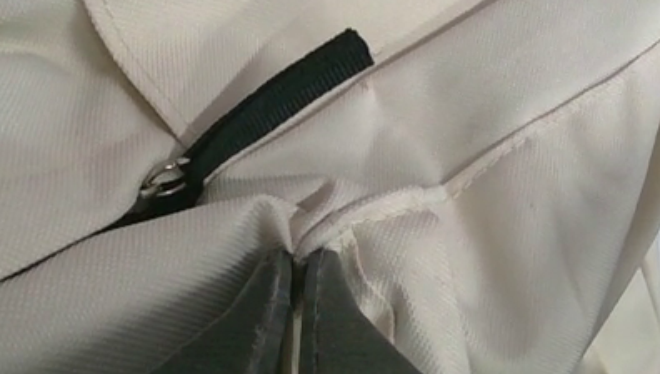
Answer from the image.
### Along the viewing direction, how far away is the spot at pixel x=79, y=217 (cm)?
Roughly 14.5cm.

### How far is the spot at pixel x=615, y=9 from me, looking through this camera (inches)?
Depth: 8.3in.

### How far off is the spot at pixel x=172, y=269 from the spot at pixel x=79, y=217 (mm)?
Roughly 22mm in a straight line.

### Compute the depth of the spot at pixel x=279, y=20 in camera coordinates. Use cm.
Roughly 17.2cm.

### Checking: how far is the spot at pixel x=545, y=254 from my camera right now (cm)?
Somewhere near 19.0cm.

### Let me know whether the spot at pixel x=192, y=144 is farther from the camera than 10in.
No

